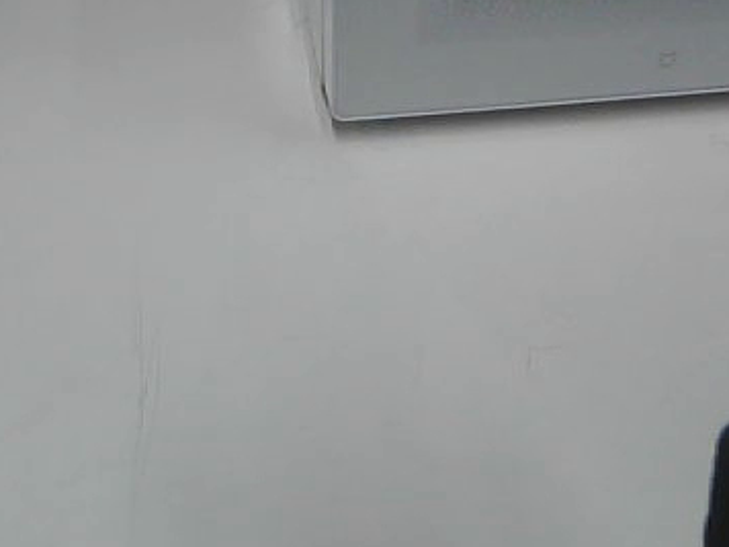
* **nearer of pixel x=105, y=91 and pixel x=529, y=488:** Pixel x=529, y=488
* **depth of pixel x=523, y=209:** 511 millimetres
* **depth reading for pixel x=504, y=384:** 443 millimetres
* **pixel x=644, y=334 distance from pixel x=504, y=384:** 69 millimetres
